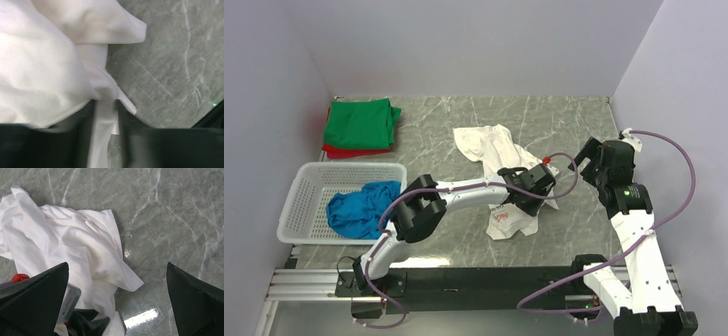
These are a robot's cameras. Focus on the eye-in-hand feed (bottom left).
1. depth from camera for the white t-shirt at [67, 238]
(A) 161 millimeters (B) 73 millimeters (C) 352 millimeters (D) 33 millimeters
(C)
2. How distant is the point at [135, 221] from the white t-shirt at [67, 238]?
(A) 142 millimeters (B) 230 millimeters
(A)
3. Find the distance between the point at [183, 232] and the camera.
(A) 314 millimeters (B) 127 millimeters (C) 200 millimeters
(A)
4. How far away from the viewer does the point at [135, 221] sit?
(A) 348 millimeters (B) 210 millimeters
(A)
